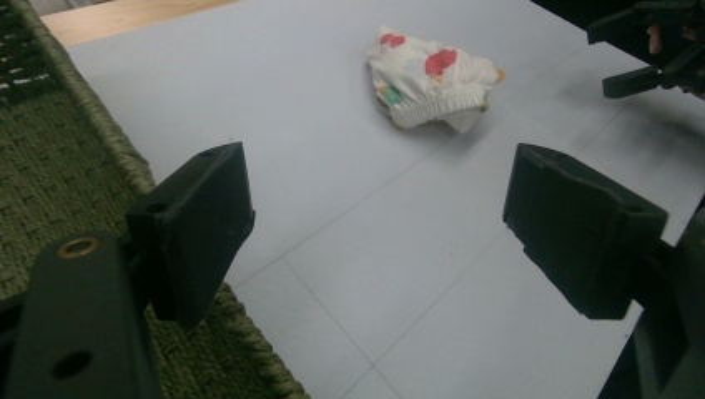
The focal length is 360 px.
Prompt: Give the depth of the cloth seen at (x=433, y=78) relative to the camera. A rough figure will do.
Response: 31 centimeters

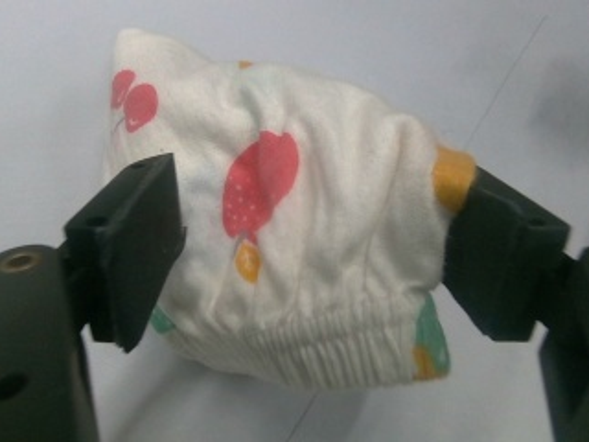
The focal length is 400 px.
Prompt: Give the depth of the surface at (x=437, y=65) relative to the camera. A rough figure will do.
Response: 24 centimeters

